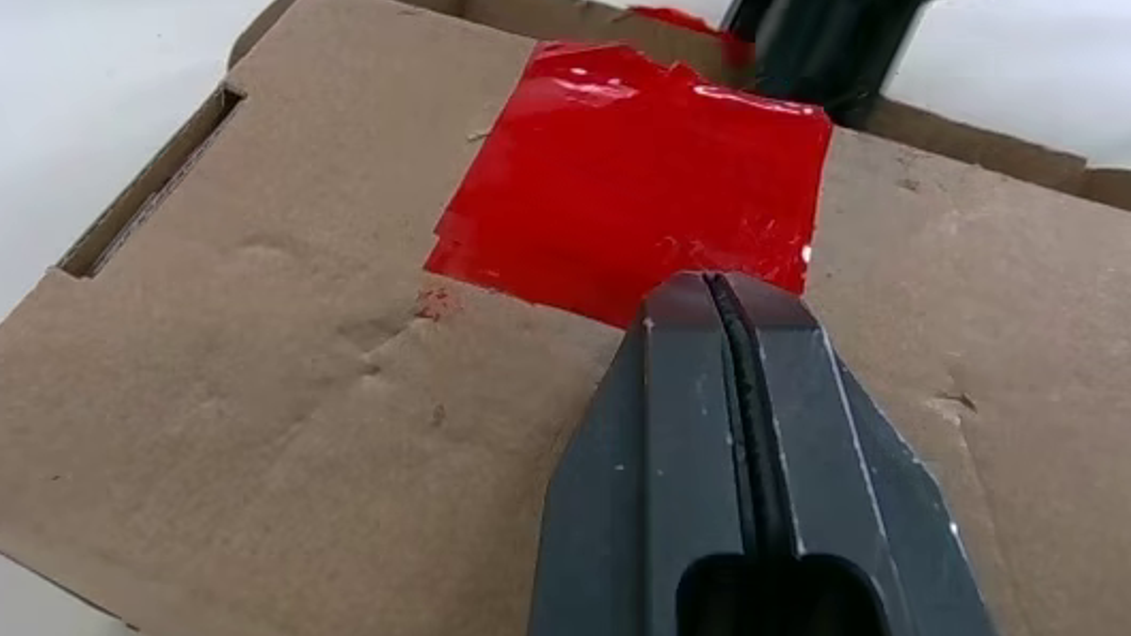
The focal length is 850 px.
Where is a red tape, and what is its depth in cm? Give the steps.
Location: (630, 176)
Edge pixels: (482, 146), (809, 243)
Size in the image = √((809 − 482)² + (243 − 146)²) = 341 px
True size ≈ 4.8 cm
Distance from the camera = focal length × true size ÷ size in the image = 850 × 4.8 ÷ 341 = 12.0 cm
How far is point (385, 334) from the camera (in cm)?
9.9
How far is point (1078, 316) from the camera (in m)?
0.11
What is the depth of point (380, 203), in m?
0.11
